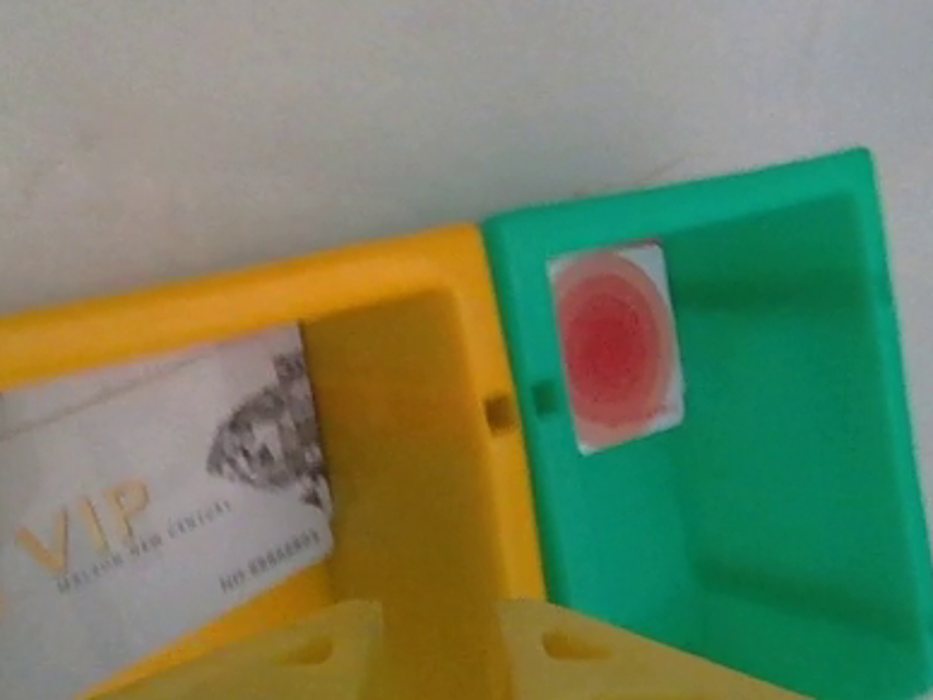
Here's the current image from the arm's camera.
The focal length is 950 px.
<question>If the camera were level and pointing due south, would the grey VIP card @ x=97, y=549 be toward the east or west?
A) west B) east</question>
<answer>B</answer>
<question>If the image were spun half a turn in its own plane, would the grey VIP card @ x=97, y=549 lie to the right or left of the loose red-dot card @ x=614, y=345?
A) left B) right</question>
<answer>B</answer>
<question>In an unaltered print of this photo, which half, right or left, should you tell a friend to check for the loose red-dot card @ x=614, y=345?
A) left B) right</question>
<answer>B</answer>
